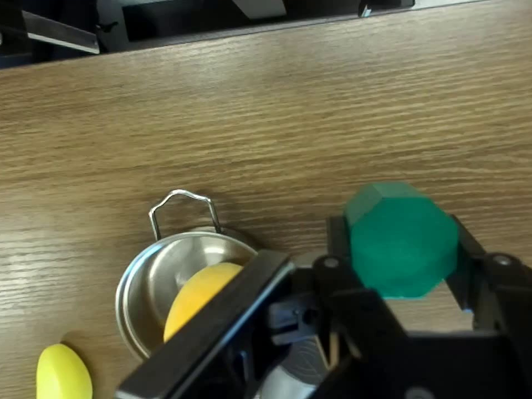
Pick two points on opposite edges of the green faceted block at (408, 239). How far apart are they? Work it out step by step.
Real span ≈ 3.9 cm
Edges: (349, 242), (457, 238)
Apparent span = √((457 − 349)² + (242 − 238)²) = 108 px
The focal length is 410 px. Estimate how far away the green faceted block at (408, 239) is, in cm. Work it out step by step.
Distance from the camera = focal length × real span ÷ apparent span = 410 × 3.9 ÷ 108 = 14.8 cm
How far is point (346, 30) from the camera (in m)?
0.23
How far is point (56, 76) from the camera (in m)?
0.24
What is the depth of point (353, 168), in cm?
25.3
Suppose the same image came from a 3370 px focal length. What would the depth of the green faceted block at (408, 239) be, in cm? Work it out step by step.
Distance from the camera = focal length × real span ÷ apparent span = 3370 × 3.9 ÷ 108 = 121.7 cm
